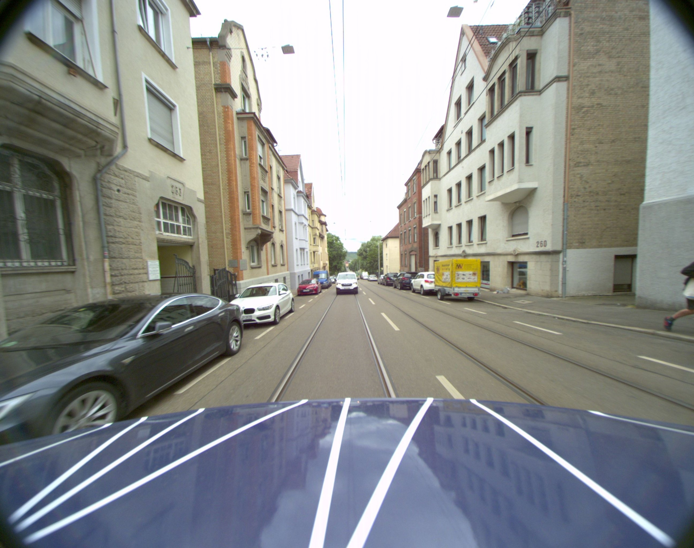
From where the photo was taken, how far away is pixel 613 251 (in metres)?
10.6

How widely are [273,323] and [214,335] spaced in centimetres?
358

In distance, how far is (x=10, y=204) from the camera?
4.71 metres

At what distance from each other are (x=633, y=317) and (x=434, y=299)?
8.28 m

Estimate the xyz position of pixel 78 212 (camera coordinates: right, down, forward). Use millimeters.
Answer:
(-6140, -1453, 5535)

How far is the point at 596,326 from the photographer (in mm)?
6803

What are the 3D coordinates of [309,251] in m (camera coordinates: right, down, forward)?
(-6.16, -4.00, 38.62)

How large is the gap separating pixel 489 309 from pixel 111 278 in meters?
13.2

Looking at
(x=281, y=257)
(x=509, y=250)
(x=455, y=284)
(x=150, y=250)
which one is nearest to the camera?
(x=150, y=250)

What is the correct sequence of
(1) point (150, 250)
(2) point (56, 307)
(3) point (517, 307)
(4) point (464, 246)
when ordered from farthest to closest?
(4) point (464, 246)
(3) point (517, 307)
(1) point (150, 250)
(2) point (56, 307)

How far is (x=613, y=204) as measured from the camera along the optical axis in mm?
10403

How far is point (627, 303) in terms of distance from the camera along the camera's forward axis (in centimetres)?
989

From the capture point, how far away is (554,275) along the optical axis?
34.9 ft

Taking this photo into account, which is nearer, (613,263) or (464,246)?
(613,263)

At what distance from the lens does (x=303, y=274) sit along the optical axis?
1284 inches

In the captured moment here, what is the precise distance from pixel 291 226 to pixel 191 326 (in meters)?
24.8

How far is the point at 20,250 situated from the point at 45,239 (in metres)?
0.76

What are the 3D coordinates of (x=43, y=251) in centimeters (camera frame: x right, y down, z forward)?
(-651, -54, 521)

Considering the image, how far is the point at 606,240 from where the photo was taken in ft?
34.6

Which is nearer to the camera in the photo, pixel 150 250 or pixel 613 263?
pixel 150 250

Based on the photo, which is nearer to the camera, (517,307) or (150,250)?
(150,250)

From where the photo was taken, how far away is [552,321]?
7.88 metres

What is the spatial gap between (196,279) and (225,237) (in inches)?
162
